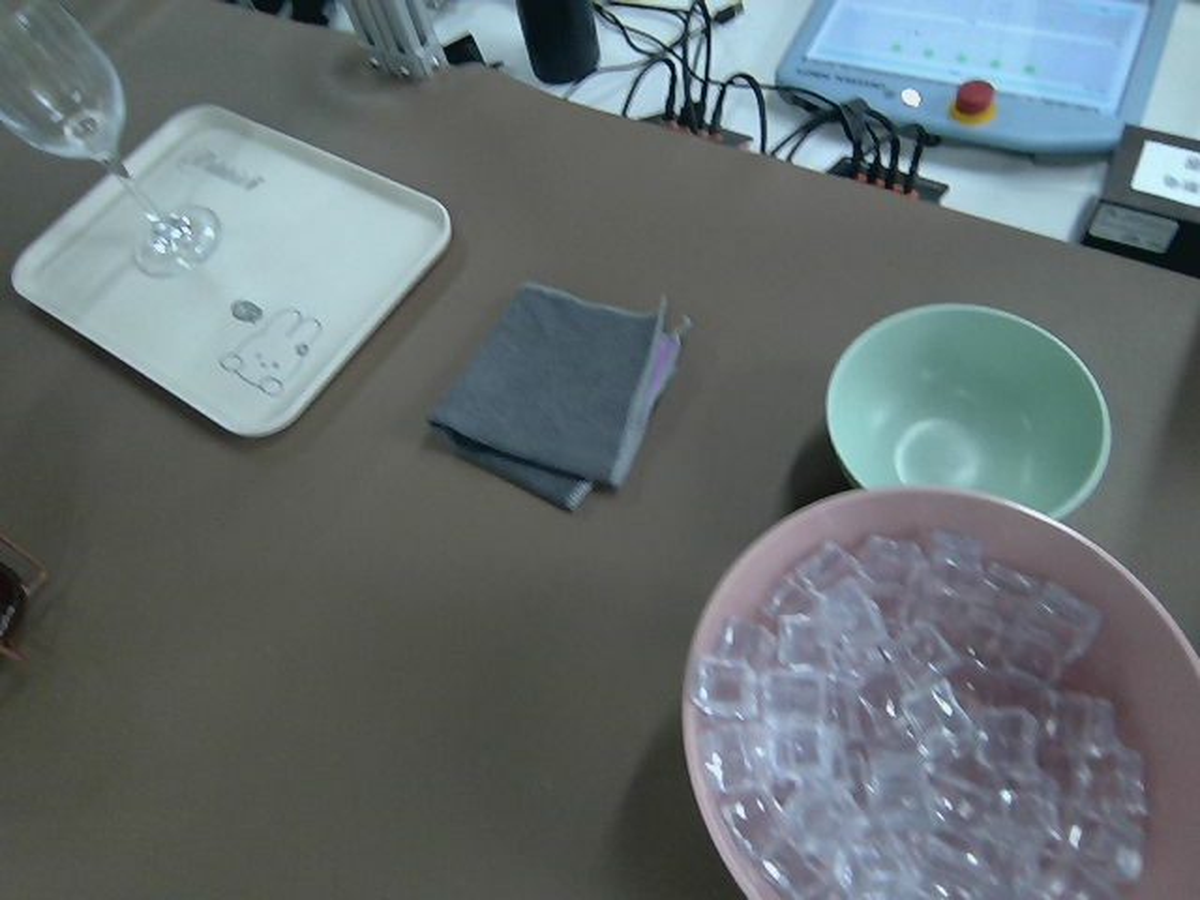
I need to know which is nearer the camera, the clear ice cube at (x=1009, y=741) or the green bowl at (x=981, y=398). the clear ice cube
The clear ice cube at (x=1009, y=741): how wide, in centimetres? 2.2 centimeters
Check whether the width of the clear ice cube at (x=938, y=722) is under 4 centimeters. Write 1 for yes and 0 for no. 1
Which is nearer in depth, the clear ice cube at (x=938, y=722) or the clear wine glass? the clear ice cube
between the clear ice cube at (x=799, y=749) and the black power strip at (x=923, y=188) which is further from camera the black power strip
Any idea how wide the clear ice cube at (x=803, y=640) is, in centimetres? 2.6 centimeters
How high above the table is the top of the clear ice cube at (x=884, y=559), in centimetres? 6.1 centimeters
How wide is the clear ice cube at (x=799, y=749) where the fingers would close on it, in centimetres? 2.6 centimeters
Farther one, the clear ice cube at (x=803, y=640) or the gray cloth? the gray cloth
